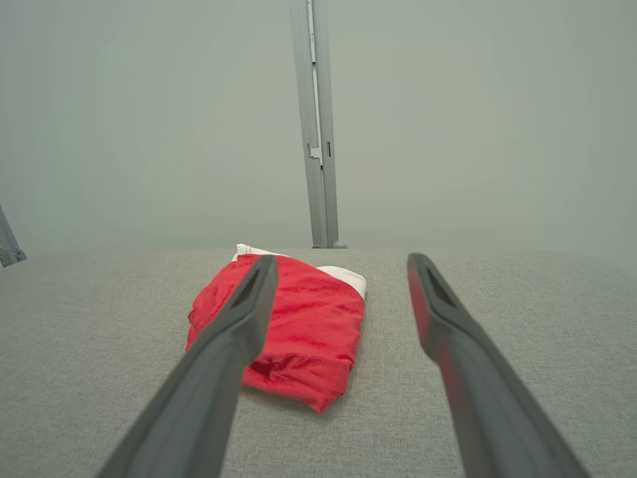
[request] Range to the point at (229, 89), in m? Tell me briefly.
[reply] 0.765 metres, roughly.
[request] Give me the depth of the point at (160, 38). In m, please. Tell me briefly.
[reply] Estimated at 0.747 metres.
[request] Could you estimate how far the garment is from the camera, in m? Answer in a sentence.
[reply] The depth is 0.289 metres.
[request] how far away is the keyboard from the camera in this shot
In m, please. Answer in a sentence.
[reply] I don't see any keyboard in this image.
